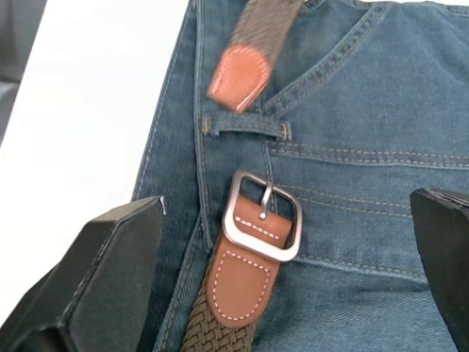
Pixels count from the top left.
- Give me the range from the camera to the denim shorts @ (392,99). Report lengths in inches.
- 10.2 in from the camera.
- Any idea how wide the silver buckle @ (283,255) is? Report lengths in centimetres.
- Probably around 4.1 cm.
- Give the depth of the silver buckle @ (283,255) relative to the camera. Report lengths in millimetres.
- I'd estimate 180 mm.
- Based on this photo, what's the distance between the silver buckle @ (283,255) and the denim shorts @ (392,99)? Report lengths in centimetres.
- It's about 14.3 cm.
